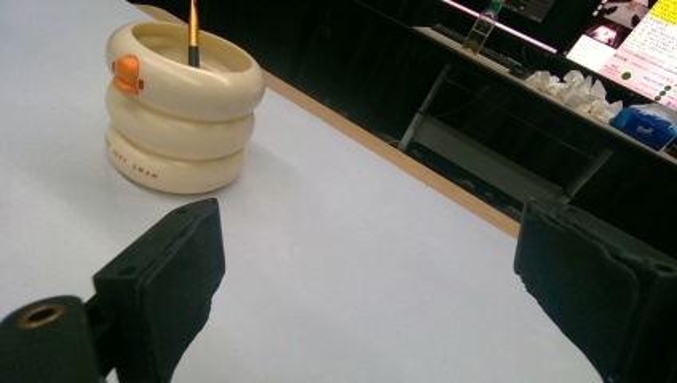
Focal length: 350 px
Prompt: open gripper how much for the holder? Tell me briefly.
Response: About 3.9 inches across.

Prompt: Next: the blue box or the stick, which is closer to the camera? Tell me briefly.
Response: Closer: the stick

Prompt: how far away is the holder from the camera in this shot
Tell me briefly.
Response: Estimated at 8.5 inches.

